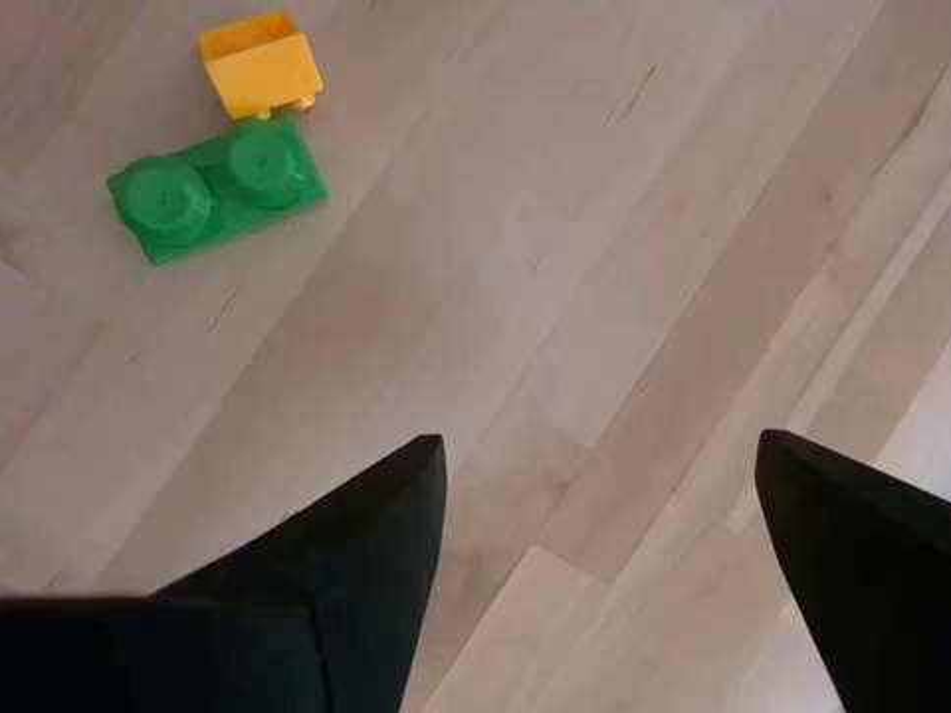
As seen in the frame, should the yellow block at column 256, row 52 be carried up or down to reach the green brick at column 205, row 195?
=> Down.
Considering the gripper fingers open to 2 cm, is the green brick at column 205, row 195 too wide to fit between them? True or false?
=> True.
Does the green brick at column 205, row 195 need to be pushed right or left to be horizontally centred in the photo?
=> Right.
